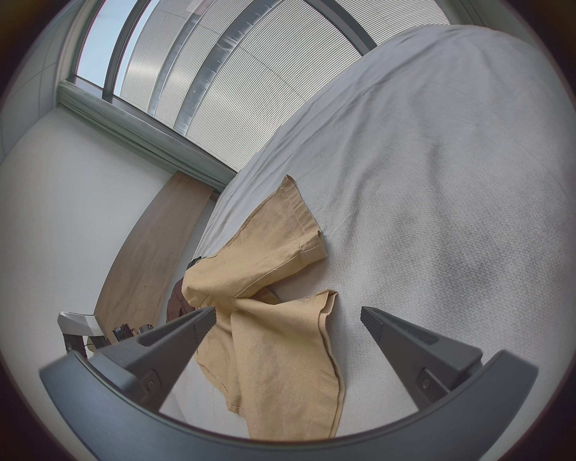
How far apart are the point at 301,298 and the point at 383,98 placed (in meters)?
0.362

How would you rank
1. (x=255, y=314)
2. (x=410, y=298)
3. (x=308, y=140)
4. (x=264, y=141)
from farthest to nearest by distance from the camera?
(x=264, y=141), (x=308, y=140), (x=255, y=314), (x=410, y=298)

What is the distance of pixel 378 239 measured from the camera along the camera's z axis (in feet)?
0.414

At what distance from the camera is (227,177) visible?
1.278 metres

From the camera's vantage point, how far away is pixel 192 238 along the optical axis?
106.1 centimetres

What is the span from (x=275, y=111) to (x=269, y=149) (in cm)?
49.6

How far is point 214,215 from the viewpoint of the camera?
1.027m

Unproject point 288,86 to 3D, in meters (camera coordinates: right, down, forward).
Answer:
(0.003, -0.954, 0.808)

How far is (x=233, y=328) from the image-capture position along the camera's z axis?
18.5cm

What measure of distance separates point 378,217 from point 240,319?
0.694 ft

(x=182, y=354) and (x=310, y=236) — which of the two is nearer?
(x=182, y=354)

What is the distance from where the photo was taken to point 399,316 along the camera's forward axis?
3.40 inches

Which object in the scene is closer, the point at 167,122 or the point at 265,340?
the point at 265,340

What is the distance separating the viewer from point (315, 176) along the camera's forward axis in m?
0.258

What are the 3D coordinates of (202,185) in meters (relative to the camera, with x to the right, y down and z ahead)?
(-0.782, -0.414, 1.304)

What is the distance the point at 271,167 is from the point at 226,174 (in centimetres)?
94.1

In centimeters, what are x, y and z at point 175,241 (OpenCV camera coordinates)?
(-80.1, 7.7, 96.1)

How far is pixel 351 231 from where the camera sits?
15.4 cm

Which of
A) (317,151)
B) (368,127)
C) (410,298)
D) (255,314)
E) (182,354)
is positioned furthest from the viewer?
(317,151)

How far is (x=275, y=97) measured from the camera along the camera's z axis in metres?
0.870

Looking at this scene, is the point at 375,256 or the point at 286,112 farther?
the point at 286,112

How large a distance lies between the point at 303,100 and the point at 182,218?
4.048 ft

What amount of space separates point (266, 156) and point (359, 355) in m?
0.735
